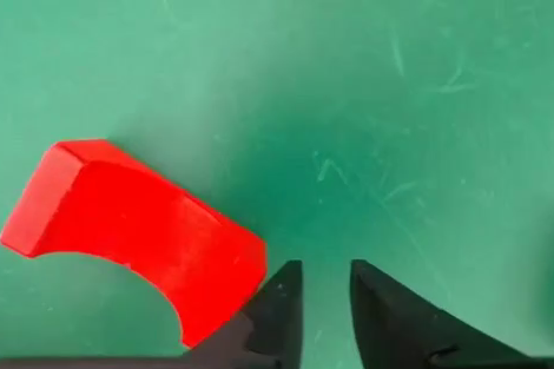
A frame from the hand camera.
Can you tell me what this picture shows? A red block with a curved cutout lies on a scuffed green surface, next to the dark fingers of a gripper.
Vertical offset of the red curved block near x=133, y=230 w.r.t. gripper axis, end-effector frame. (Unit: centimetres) up: 1.6 centimeters
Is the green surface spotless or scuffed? It is scuffed, with several light scratch marks on it.
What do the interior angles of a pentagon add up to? The interior angles of a pentagon add up to 540 degrees.
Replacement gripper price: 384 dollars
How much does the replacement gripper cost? The replacement gripper costs 384 dollars.
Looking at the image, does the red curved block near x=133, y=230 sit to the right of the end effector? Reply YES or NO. NO
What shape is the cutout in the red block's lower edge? A curved arch
